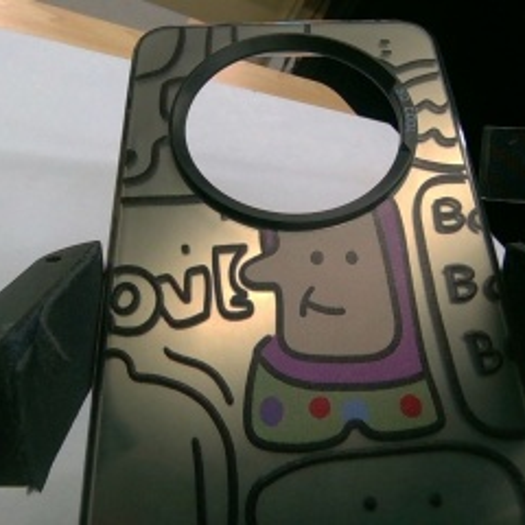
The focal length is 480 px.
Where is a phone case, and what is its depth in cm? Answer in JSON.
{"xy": [311, 399], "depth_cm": 8.1}
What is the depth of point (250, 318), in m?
0.09
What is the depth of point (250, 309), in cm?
8.6
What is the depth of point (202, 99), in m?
0.35
